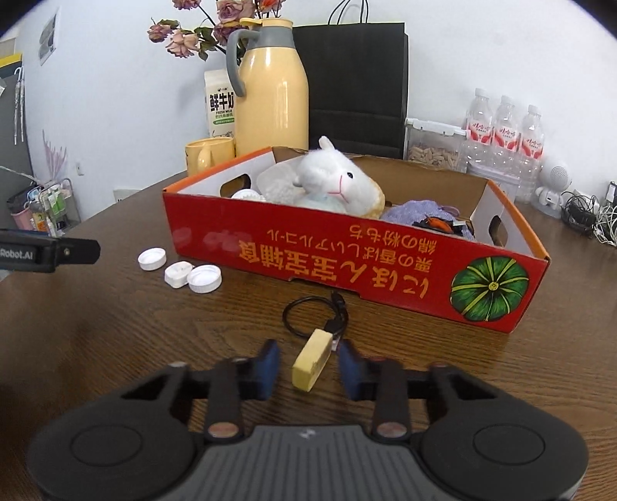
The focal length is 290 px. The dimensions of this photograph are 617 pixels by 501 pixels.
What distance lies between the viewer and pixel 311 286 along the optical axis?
23.7 cm

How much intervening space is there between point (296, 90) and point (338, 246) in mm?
371

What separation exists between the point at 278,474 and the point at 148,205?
0.476 m

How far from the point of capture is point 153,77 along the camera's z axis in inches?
27.82

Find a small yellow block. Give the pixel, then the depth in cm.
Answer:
(312,360), 15.0 cm

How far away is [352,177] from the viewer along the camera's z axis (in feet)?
0.761

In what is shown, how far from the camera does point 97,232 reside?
340 mm

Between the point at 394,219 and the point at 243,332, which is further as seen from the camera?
the point at 394,219

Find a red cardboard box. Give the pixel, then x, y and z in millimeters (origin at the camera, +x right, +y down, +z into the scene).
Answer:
[347, 265], at (28, -9, 208)

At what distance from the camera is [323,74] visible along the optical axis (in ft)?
1.565

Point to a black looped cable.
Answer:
(314, 315)

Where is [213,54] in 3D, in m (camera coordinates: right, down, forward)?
(-0.276, -0.646, 0.609)

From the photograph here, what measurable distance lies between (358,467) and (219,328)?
16.9 cm

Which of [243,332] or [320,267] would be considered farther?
[320,267]

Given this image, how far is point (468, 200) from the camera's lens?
34.2 centimetres

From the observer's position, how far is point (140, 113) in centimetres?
80.6

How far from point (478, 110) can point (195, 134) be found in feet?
2.613

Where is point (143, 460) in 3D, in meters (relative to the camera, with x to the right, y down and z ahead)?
(-0.032, 0.036, 0.041)

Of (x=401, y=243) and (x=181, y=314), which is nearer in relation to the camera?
(x=401, y=243)

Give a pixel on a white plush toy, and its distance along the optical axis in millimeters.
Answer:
(339, 180), 223 millimeters

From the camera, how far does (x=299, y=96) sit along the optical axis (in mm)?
427
